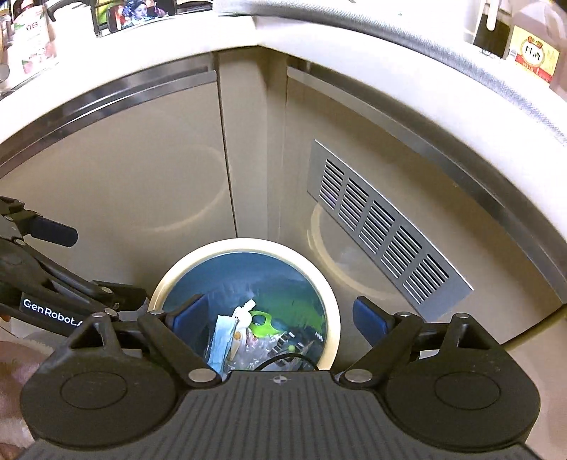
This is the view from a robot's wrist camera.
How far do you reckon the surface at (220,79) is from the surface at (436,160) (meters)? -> 0.26 metres
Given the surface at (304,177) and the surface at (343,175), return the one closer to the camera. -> the surface at (343,175)
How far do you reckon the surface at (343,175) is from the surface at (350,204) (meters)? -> 0.03 metres
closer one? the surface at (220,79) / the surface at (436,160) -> the surface at (436,160)
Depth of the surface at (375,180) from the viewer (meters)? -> 0.24 metres
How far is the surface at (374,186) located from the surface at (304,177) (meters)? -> 0.13 metres
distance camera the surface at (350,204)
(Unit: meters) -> 0.29 metres
